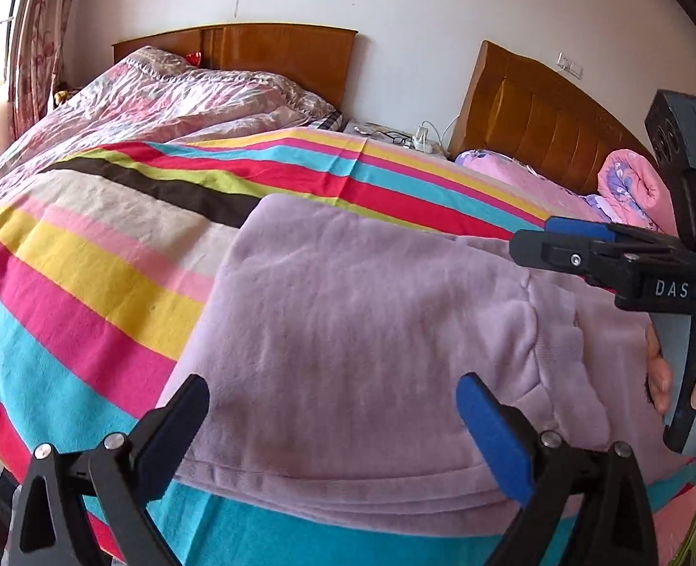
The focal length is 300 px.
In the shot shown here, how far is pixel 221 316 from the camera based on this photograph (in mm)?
141

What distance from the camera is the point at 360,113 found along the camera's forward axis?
1.409 meters

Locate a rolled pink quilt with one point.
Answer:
[632,182]

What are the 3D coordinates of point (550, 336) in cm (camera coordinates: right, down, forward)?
(15.1, 3.8, 18.3)

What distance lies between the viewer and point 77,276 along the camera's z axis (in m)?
0.152

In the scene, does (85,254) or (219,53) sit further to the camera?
(219,53)

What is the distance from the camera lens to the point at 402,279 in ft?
0.644

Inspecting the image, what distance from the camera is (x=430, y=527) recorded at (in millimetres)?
103

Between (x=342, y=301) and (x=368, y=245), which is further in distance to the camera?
(x=368, y=245)

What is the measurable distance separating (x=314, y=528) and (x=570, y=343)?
21.6 cm

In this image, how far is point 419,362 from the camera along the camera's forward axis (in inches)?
6.20

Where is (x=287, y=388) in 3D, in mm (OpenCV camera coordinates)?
(-26, 46, 123)

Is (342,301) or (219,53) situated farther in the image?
(219,53)

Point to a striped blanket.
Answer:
(92,285)

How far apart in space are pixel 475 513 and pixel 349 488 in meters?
0.075

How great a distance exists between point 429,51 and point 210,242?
5.030 feet

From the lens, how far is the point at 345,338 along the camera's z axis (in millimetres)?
154

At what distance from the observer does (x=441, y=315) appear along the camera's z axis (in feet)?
0.605

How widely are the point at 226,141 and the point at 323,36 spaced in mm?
1122
